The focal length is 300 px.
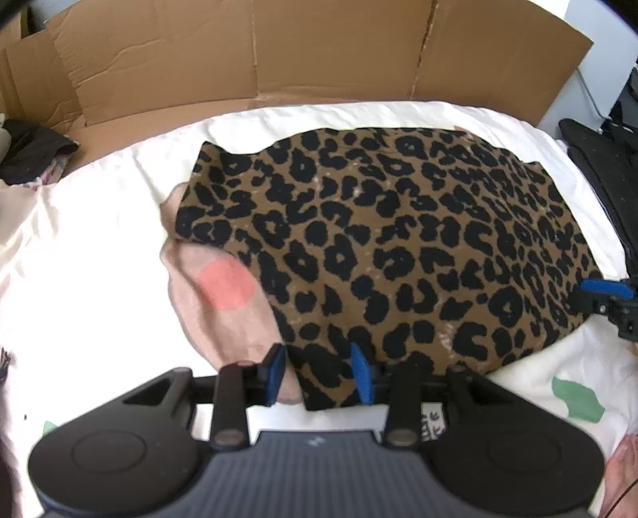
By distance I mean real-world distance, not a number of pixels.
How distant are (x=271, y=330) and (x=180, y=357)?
0.060 m

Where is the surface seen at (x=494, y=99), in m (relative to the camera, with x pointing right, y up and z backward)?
(0.246, 0.252, -0.301)

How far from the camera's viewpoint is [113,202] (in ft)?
0.694

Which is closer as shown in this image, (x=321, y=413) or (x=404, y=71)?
(x=321, y=413)

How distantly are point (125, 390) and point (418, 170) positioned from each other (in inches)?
9.92

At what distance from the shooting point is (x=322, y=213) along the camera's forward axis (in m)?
0.187

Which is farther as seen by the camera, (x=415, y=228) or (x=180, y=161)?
(x=180, y=161)

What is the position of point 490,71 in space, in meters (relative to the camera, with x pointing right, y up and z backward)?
(0.223, 0.270, -0.262)

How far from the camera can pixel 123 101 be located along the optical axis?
0.314 metres

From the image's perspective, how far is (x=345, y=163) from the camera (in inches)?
7.90

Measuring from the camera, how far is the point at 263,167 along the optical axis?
0.725 feet

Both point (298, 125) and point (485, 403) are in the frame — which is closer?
point (485, 403)

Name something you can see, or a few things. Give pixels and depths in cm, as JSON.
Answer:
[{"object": "white bed sheet", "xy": [88, 247], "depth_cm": 19.1}, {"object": "leopard-print garment", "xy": [399, 247], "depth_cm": 17.4}]

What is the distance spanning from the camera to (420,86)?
12.28 inches

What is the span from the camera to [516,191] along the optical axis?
216 millimetres

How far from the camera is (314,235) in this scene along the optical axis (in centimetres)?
18.2

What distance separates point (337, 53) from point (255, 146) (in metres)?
0.176

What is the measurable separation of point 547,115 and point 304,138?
412 mm
